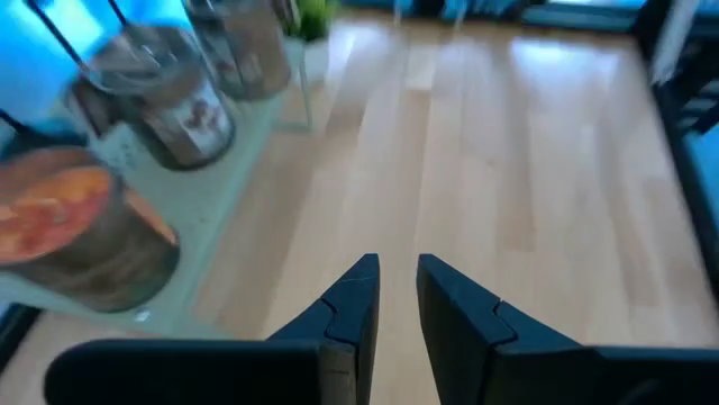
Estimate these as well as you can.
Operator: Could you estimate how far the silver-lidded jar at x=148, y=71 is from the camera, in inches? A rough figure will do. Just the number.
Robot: 10
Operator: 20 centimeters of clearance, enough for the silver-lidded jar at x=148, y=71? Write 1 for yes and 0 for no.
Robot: 1
